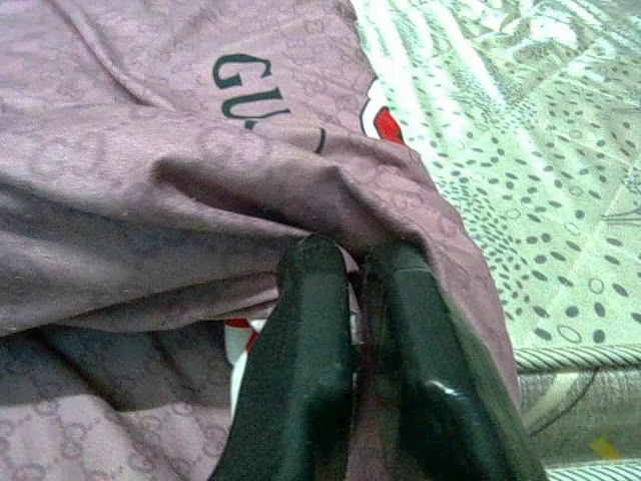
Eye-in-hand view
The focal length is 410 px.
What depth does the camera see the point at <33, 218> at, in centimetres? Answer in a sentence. The depth of the point at <33, 218> is 10.4 centimetres.
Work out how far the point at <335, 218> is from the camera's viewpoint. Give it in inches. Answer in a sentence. Measured from the camera, the point at <335, 218> is 4.0 inches away.
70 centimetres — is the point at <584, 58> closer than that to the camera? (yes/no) Yes
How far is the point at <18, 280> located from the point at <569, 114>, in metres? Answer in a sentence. As the crow flies, the point at <18, 280> to the point at <569, 114> is 0.397 metres.
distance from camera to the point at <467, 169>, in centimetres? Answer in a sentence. Along the camera's viewing axis, the point at <467, 169> is 28.8 centimetres out.
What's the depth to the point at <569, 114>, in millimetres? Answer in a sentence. The distance between the lens and the point at <569, 114> is 348 millimetres.
